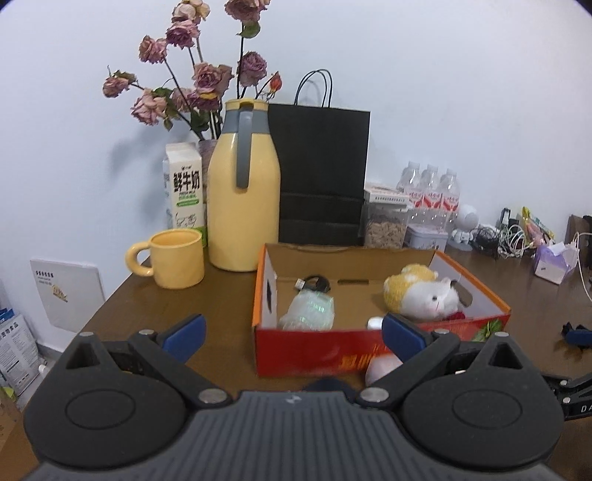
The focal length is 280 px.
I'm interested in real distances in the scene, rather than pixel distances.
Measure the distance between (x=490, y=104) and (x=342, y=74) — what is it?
492 mm

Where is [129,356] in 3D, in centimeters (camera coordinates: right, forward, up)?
(-5.8, 7.9, -3.9)

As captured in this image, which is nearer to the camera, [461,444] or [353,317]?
[461,444]

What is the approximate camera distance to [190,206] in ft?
1.806

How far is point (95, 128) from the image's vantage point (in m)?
0.618

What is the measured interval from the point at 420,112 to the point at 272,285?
0.614m

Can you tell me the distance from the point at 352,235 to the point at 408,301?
0.301 m

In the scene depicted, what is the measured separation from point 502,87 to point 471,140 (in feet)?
0.838

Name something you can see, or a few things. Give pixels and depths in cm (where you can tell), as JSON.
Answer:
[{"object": "black paper bag", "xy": [322, 173], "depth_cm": 59.2}, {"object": "black coiled cable", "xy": [315, 283]}, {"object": "milk carton", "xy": [184, 188], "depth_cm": 53.1}, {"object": "yellow-white plush toy", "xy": [425, 292], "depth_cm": 33.7}, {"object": "yellow mug", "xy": [173, 256], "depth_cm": 40.7}, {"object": "shiny clear packet", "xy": [309, 310]}]

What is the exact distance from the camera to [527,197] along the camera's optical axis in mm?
724

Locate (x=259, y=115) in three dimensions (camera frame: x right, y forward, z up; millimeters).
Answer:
(-61, 443, 232)

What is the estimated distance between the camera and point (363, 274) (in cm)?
48.5

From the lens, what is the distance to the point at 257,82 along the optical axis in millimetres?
471

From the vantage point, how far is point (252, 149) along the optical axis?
1.454 ft

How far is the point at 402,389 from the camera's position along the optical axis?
0.202 feet

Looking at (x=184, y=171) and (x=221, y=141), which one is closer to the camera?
(x=221, y=141)

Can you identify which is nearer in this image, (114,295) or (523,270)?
(114,295)

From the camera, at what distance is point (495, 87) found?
59.3cm
